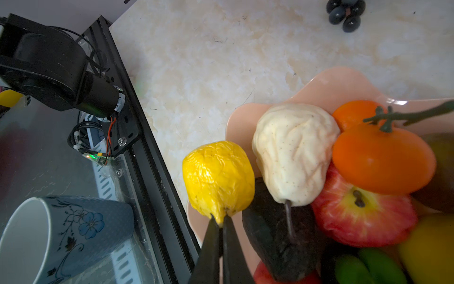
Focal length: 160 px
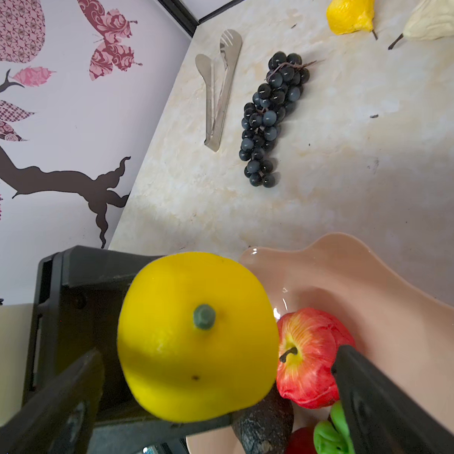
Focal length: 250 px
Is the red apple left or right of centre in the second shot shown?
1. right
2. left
1. right
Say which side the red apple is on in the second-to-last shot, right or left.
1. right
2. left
1. right
